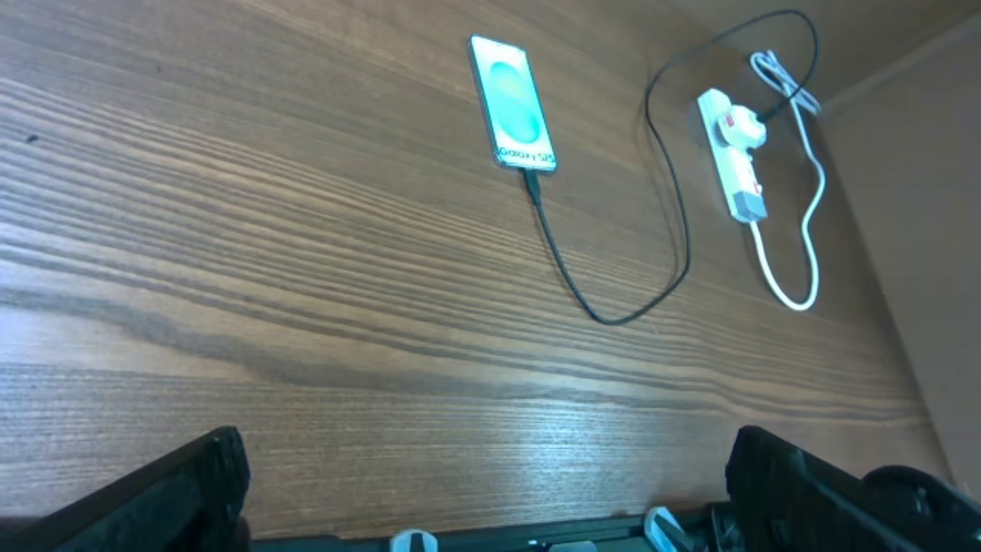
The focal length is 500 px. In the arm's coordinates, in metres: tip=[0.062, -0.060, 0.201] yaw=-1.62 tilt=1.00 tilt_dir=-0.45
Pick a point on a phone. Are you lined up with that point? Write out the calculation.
Phone: at (506, 82)
Where the gripper would land if lowered vertically: (270, 483)
Offset right in the image ~ 0.147 m
Offset up in the image ~ 0.367 m
Image right, in the arm's axes = (cos(yaw), sin(yaw)) = (cos(-1.62), sin(-1.62)) = (-0.049, -0.999)
Image up, in the arm's axes = (-sin(yaw), cos(yaw)) = (0.999, -0.049)
Move = offset right * image right + offset up * image up = 0.147 * (-0.049, -0.999) + 0.367 * (0.999, -0.049) = (0.359, -0.165) m
New position = tip + move = (0.062, -0.060) + (0.359, -0.165) = (0.421, -0.225) m
Distance to move = sqrt(0.359**2 + (-0.165)**2) = 0.395 m
Lined up (within 0.02 m)? 0.395 >= 0.02, so no
